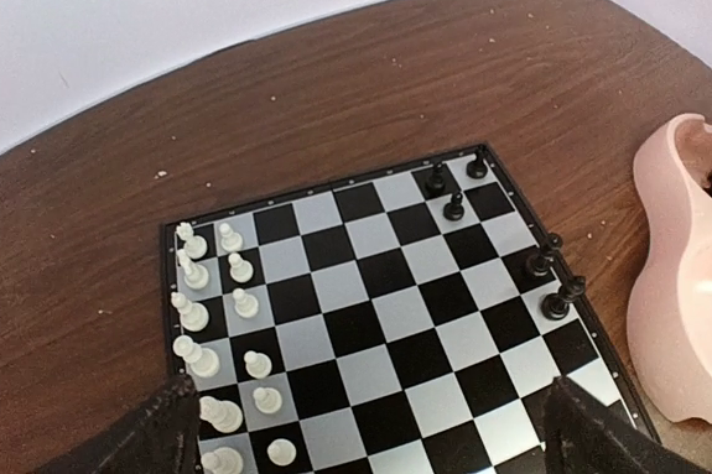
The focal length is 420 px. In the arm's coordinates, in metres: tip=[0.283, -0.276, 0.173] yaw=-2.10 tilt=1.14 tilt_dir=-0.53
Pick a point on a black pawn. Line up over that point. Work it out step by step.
Black pawn: at (557, 303)
Where the gripper would land: (375, 452)
Error right in the image ≈ 0.117 m
Error up in the image ≈ 0.083 m
Image right, in the arm's axes = (cos(yaw), sin(yaw)) = (cos(-2.10), sin(-2.10)) = (-0.505, -0.863)
Image up, in the arm's axes = (-sin(yaw), cos(yaw)) = (0.863, -0.505)
Move = error right * image right + error up * image up = 0.117 * (-0.505, -0.863) + 0.083 * (0.863, -0.505) = (0.013, -0.143) m
New position = tip + move = (0.283, -0.276) + (0.013, -0.143) = (0.296, -0.419) m
Length of the move = sqrt(0.013^2 + (-0.143)^2) = 0.144 m
Lined up already (within 0.02 m)? 0.144 >= 0.02, so no
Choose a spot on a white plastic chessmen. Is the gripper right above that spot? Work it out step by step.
White plastic chessmen: at (202, 359)
Where the gripper would land: (375, 452)
Error right in the image ≈ -0.106 m
Error up in the image ≈ 0.048 m
Image right, in the arm's axes = (cos(yaw), sin(yaw)) = (cos(-2.10), sin(-2.10)) = (-0.505, -0.863)
Image up, in the arm's axes = (-sin(yaw), cos(yaw)) = (0.863, -0.505)
Move = error right * image right + error up * image up = -0.106 * (-0.505, -0.863) + 0.048 * (0.863, -0.505) = (0.095, 0.067) m
New position = tip + move = (0.283, -0.276) + (0.095, 0.067) = (0.378, -0.209) m
Length of the move = sqrt(0.095^2 + 0.067^2) = 0.116 m
Lined up (within 0.02 m)? 0.116 >= 0.02, so no
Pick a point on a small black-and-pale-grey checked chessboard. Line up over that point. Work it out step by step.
Small black-and-pale-grey checked chessboard: at (403, 331)
Where the gripper would land: (375, 452)
Error right in the image ≈ 0.016 m
Error up in the image ≈ 0.075 m
Image right, in the arm's axes = (cos(yaw), sin(yaw)) = (cos(-2.10), sin(-2.10)) = (-0.505, -0.863)
Image up, in the arm's axes = (-sin(yaw), cos(yaw)) = (0.863, -0.505)
Move = error right * image right + error up * image up = 0.016 * (-0.505, -0.863) + 0.075 * (0.863, -0.505) = (0.057, -0.052) m
New position = tip + move = (0.283, -0.276) + (0.057, -0.052) = (0.340, -0.328) m
Length of the move = sqrt(0.057^2 + (-0.052)^2) = 0.077 m
Lined up already (within 0.02 m)? 0.077 >= 0.02, so no
